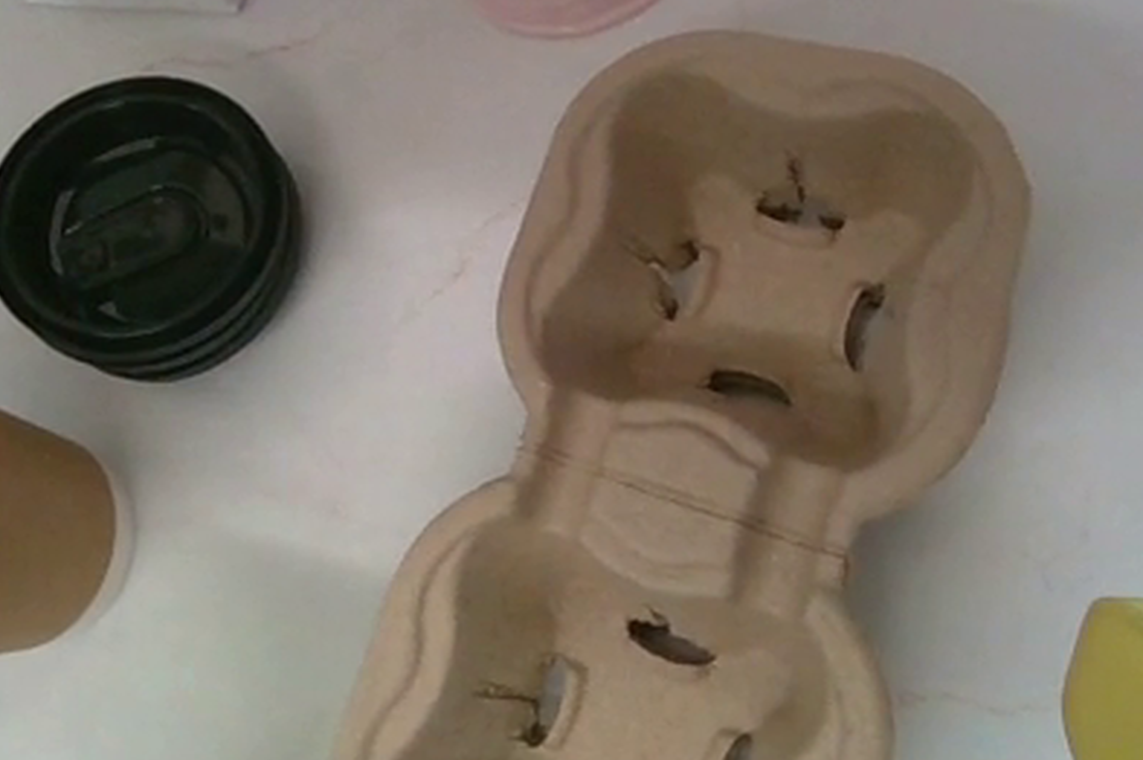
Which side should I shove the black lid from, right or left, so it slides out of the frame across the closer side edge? Right.
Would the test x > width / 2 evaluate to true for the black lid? No.
